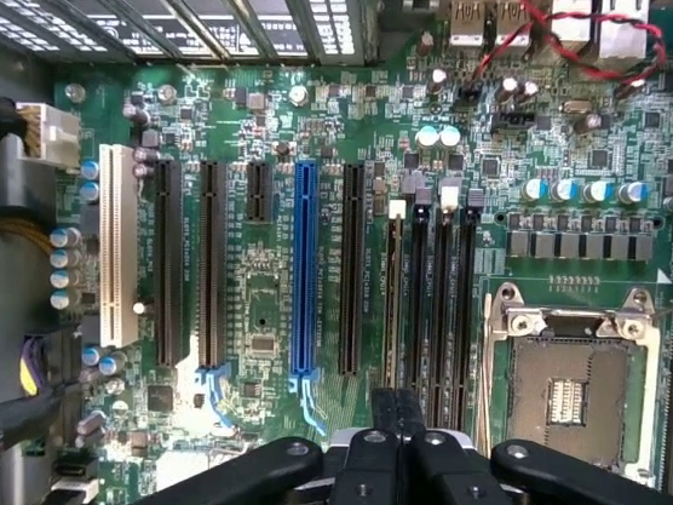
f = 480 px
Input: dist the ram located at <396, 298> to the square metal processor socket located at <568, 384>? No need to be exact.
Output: 8 cm.
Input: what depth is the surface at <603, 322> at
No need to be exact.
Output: 20 cm.
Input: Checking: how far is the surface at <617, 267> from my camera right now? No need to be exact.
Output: 20 cm.
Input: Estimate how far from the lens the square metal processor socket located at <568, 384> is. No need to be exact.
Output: 20 cm.
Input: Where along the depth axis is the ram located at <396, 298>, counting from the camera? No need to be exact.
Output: 20 cm.
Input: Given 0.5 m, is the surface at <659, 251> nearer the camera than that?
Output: Yes.
